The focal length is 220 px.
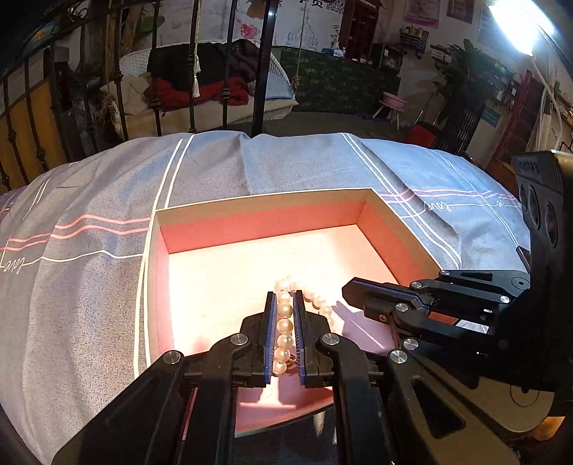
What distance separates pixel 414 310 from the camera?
97 mm

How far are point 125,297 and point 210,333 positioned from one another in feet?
0.250

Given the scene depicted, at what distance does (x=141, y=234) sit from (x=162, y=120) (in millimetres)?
1012

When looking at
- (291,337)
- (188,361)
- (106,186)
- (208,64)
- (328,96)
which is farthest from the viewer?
(328,96)

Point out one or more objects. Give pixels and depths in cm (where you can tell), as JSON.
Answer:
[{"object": "pearl bracelet", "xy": [284, 327]}, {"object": "pink-lined box", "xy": [265, 199], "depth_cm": 16.9}]

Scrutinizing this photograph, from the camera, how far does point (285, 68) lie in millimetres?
1634

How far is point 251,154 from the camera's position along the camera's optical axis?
0.287 m

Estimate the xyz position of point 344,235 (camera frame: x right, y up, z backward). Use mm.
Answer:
(59, 6, -219)

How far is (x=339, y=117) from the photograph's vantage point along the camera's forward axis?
2146 millimetres

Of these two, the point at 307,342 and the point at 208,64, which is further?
the point at 208,64

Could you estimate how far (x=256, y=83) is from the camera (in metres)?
0.591

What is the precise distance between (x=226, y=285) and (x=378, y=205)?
0.153 metres

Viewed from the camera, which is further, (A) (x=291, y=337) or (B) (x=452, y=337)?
(A) (x=291, y=337)

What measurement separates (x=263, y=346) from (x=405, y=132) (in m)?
3.020

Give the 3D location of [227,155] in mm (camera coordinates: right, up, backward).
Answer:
(-82, 120, -283)

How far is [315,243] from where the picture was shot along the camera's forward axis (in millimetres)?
205

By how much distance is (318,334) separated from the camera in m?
0.087

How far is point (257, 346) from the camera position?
0.078m
